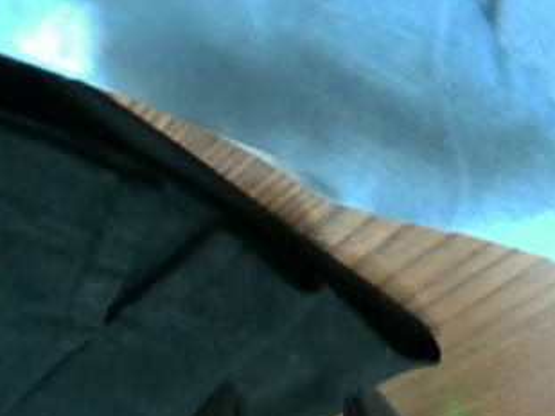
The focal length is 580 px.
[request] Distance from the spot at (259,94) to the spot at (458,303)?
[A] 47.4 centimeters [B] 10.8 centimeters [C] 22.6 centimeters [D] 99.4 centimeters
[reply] [B]
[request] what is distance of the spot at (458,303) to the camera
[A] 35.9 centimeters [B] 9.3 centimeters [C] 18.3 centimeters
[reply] [C]
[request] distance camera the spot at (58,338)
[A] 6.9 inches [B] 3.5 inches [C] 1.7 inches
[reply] [A]
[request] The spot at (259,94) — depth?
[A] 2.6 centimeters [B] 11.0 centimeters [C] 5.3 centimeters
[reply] [B]
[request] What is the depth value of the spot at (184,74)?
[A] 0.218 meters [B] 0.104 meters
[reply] [B]
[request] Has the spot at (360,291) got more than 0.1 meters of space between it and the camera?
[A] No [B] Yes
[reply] [B]
